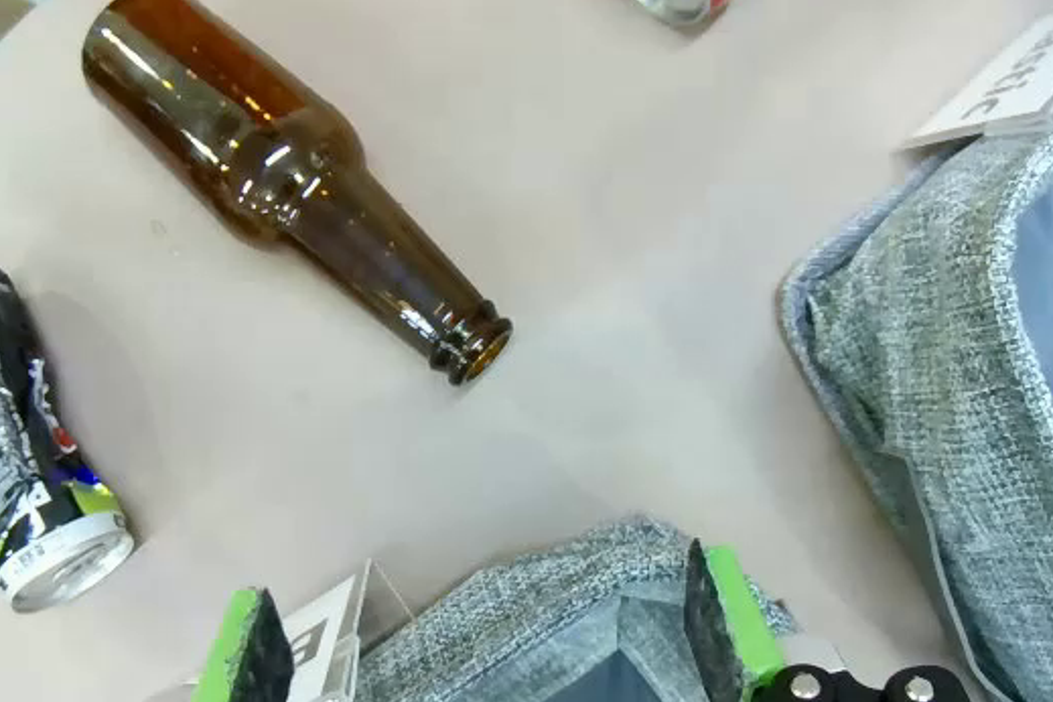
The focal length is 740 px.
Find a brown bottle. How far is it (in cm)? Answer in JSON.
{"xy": [291, 179], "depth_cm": 21.6}
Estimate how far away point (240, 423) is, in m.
0.259
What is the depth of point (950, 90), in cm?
22.9
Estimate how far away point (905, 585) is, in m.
0.217
